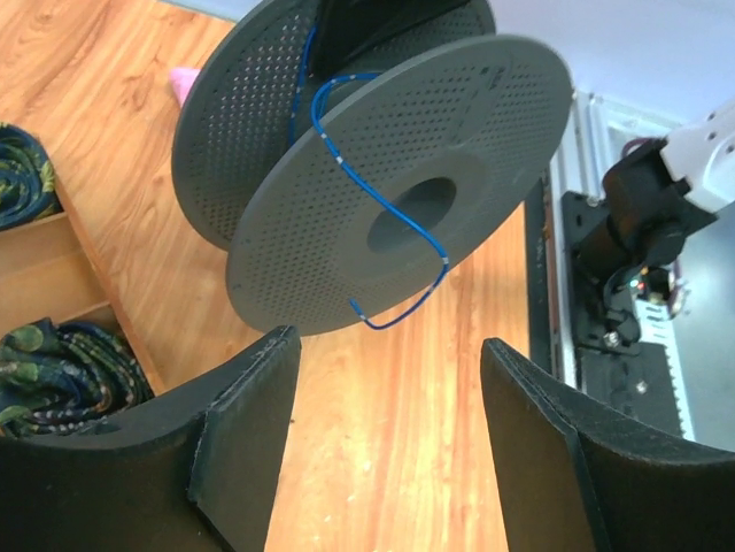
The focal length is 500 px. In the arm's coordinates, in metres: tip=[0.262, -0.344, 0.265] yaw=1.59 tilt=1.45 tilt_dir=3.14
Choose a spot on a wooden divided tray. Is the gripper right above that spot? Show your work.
Wooden divided tray: at (22, 275)
Spot straight below the gripper: (324, 493)
Gap right in the picture ≈ -0.249 m
Gap up in the picture ≈ 0.140 m
Picture right, in the arm's axes = (cos(yaw), sin(yaw)) = (cos(1.59), sin(1.59)) = (-0.019, 1.000)
Picture up, in the arm's axes = (-sin(yaw), cos(yaw)) = (-1.000, -0.019)
Move = gap right · picture right + gap up · picture up = -0.249 · (-0.019, 1.000) + 0.140 · (-1.000, -0.019) = (-0.135, -0.252) m
New position = tip + move = (0.262, -0.344) + (-0.135, -0.252) = (0.127, -0.596) m
Distance to move = √((-0.135)² + (-0.252)²) = 0.286 m
Lined up (within 0.02 m)? 0.286 ≥ 0.02, so no
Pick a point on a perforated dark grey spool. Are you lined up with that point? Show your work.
Perforated dark grey spool: at (458, 117)
Spot straight below the gripper: (324, 493)
Gap right in the picture ≈ 0.026 m
Gap up in the picture ≈ 0.103 m
Picture right, in the arm's axes = (cos(yaw), sin(yaw)) = (cos(1.59), sin(1.59)) = (-0.019, 1.000)
Picture up, in the arm's axes = (-sin(yaw), cos(yaw)) = (-1.000, -0.019)
Move = gap right · picture right + gap up · picture up = 0.026 · (-0.019, 1.000) + 0.103 · (-1.000, -0.019) = (-0.103, 0.024) m
New position = tip + move = (0.262, -0.344) + (-0.103, 0.024) = (0.159, -0.320) m
Distance to move = √((-0.103)² + 0.024²) = 0.106 m
Lined up (within 0.02 m)? 0.106 ≥ 0.02, so no
